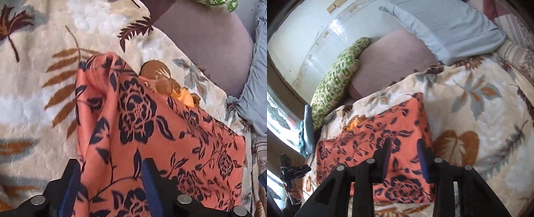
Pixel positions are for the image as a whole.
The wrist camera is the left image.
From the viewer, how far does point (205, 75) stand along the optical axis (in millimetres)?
535

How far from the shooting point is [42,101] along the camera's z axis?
196 millimetres

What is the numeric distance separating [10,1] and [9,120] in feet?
0.564

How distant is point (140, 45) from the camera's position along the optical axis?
0.380m

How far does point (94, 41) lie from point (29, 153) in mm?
201

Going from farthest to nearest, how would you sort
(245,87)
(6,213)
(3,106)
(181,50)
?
(245,87)
(181,50)
(3,106)
(6,213)

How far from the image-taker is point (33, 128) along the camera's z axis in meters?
0.178

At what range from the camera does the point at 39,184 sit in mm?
162

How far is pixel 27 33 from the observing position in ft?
0.670

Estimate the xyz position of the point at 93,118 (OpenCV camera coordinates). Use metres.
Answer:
(-0.043, 0.011, 0.206)

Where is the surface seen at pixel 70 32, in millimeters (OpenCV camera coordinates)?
(-90, -112, 259)

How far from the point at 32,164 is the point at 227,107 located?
0.630 metres

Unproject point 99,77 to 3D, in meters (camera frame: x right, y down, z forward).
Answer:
(-0.039, -0.036, 0.221)

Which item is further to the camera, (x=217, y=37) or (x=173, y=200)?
(x=217, y=37)

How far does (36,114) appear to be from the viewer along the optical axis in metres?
0.186

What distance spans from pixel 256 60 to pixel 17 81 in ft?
2.497

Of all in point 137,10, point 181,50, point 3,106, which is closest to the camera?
point 3,106

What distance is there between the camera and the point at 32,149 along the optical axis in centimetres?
17.0

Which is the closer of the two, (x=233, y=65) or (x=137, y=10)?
(x=137, y=10)

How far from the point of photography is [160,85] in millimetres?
345

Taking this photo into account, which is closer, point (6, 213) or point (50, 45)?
point (6, 213)

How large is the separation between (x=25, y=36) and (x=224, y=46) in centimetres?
52.4

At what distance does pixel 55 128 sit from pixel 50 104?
0.090ft
